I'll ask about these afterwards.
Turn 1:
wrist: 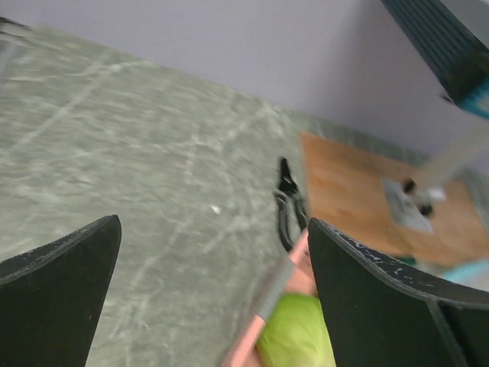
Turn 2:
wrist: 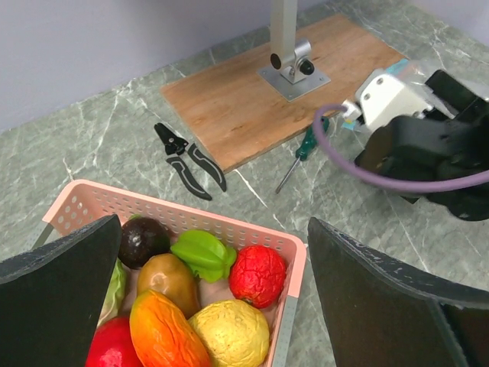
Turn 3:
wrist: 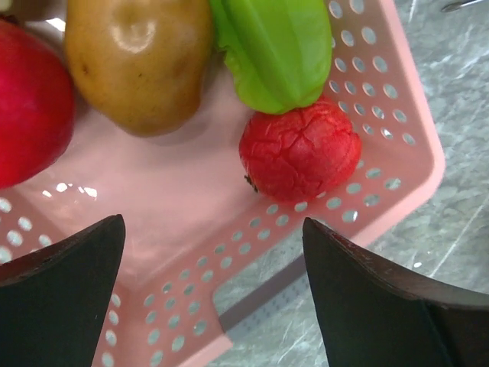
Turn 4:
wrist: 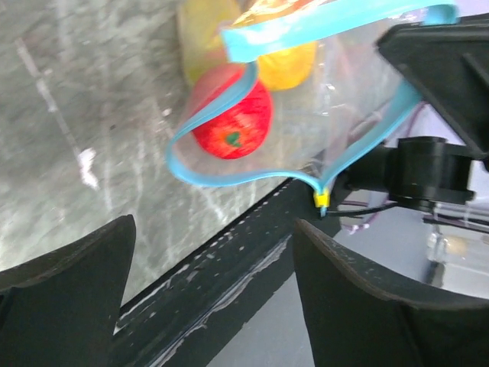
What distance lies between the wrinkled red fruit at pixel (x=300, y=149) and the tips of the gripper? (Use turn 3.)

About 0.060m

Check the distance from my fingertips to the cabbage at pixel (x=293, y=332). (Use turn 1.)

About 0.245m

